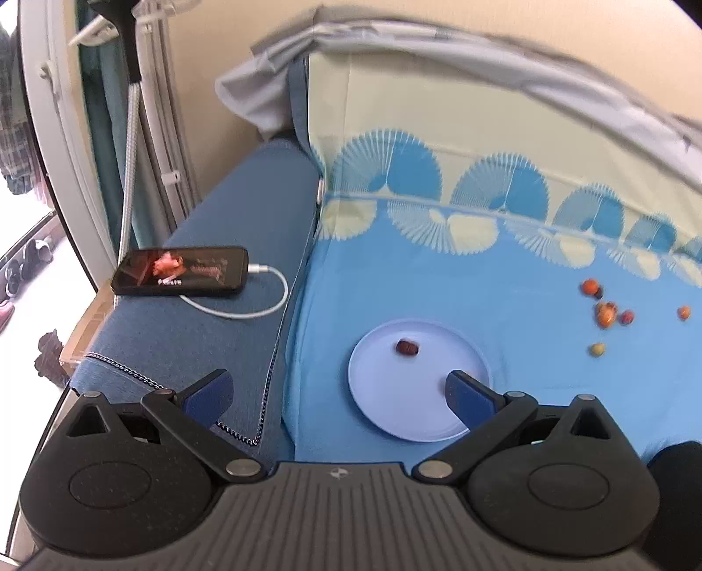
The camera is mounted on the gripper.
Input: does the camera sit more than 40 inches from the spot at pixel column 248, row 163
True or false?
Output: false
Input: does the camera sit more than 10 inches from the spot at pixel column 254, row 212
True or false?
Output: true
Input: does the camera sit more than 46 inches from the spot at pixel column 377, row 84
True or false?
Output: false
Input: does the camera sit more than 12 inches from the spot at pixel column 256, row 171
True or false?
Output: true
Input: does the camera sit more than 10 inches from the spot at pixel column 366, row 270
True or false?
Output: true
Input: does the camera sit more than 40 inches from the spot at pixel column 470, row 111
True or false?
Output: false
